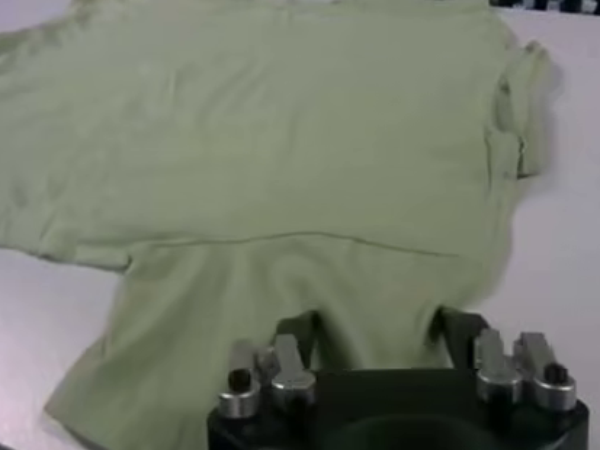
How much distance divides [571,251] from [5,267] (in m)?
0.349

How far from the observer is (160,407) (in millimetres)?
239

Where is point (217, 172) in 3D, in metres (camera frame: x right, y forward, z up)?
(-0.059, 0.367, 0.039)

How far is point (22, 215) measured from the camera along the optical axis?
35.9 centimetres

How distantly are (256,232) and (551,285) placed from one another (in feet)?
0.592

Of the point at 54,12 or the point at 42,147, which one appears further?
the point at 54,12

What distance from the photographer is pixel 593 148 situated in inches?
13.16

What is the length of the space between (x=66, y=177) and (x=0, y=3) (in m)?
0.457

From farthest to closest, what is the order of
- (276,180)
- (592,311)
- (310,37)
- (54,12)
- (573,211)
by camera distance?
(54,12)
(310,37)
(276,180)
(573,211)
(592,311)

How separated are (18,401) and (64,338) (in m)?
0.036

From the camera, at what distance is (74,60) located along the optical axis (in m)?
0.531

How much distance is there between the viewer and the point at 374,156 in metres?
0.358

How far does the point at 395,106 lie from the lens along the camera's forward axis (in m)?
0.399

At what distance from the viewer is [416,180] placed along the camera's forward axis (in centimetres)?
33.4

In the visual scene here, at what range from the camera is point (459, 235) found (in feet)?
0.951

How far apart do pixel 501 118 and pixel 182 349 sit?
291 millimetres

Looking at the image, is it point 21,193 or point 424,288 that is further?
point 21,193

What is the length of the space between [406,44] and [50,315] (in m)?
0.388

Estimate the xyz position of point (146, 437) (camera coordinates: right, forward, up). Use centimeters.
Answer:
(-6.8, 22.9, -9.6)

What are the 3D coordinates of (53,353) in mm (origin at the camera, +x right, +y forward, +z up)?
(-129, 274, -68)

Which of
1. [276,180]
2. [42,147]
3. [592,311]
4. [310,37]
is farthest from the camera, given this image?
[310,37]

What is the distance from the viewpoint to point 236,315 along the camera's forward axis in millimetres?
270
